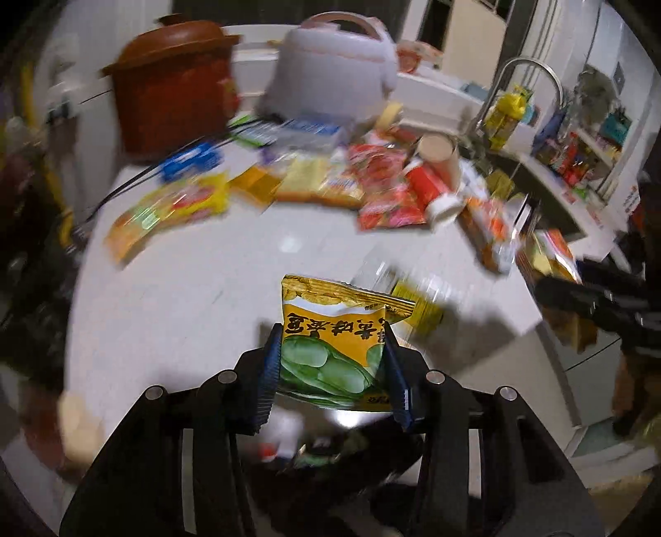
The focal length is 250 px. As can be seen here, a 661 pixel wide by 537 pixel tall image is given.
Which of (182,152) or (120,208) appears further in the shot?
(182,152)

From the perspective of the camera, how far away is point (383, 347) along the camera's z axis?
10.4 centimetres

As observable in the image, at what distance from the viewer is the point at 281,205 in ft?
0.91

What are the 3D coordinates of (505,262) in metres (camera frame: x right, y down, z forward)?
(0.207, -0.007, 0.251)

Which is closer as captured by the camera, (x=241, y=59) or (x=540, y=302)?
(x=540, y=302)

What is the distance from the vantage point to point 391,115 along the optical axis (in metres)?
0.34

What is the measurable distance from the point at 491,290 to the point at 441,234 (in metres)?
0.10

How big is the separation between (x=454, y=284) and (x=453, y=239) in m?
0.08

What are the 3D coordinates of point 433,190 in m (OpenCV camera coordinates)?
(0.121, -0.094, 0.276)

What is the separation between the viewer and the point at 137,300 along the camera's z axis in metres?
0.18

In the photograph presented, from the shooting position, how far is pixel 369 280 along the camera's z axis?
0.774 ft

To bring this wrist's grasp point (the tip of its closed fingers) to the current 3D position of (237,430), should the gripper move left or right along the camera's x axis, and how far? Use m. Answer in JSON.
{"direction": "left", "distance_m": 0.028}

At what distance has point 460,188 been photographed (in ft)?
1.14

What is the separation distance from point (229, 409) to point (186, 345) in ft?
0.45

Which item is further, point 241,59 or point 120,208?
point 241,59

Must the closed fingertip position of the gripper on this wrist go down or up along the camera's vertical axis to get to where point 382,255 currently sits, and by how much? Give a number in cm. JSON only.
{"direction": "up", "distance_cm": 4.8}

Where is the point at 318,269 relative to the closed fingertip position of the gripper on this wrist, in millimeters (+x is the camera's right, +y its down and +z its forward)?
(-12, -34, 103)

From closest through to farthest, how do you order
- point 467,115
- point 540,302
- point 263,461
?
point 540,302 → point 263,461 → point 467,115

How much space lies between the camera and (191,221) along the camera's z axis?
23.9cm

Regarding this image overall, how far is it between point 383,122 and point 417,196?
15.5cm

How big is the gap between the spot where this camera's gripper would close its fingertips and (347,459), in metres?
0.10

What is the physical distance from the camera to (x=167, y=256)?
211 millimetres

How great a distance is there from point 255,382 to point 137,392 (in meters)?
0.15

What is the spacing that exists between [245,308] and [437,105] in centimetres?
72.2

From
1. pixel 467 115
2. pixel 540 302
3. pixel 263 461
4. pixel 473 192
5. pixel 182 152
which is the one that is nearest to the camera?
pixel 540 302

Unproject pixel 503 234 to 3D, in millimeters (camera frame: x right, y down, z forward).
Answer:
(222, -44, 272)

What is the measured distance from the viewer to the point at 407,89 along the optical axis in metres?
0.51
